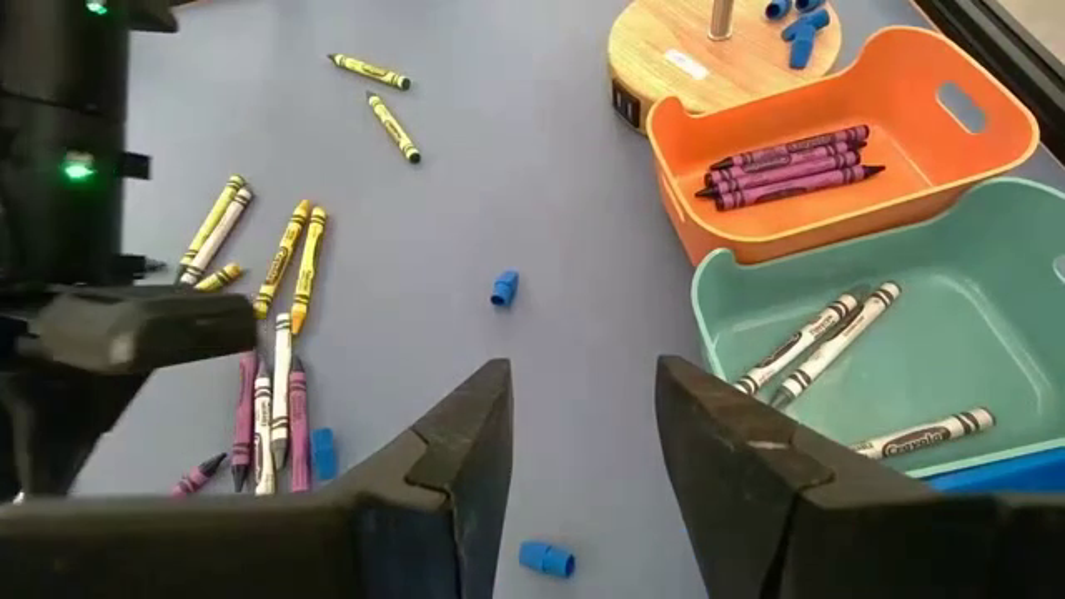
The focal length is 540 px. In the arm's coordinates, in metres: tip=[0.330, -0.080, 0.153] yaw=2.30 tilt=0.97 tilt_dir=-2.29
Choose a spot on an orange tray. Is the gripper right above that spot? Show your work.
Orange tray: pixel (899, 125)
Going straight down, the gripper lands at: (615, 534)
Offset right in the image ≈ 0.174 m
Offset up in the image ≈ 0.201 m
Image right, in the arm's axes = (cos(yaw), sin(yaw)) = (cos(2.30), sin(2.30)) = (-0.666, 0.746)
Image up, in the arm's axes = (-sin(yaw), cos(yaw)) = (-0.746, -0.666)
Move = offset right × image right + offset up × image up = 0.174 × (-0.666, 0.746) + 0.201 × (-0.746, -0.666) = (-0.266, -0.004) m
New position = tip + move = (0.330, -0.080) + (-0.266, -0.004) = (0.064, -0.084) m
Length of the move = √((-0.266)² + (-0.004)²) = 0.266 m
Lined up (within 0.02 m)? 0.266 ≥ 0.02, so no
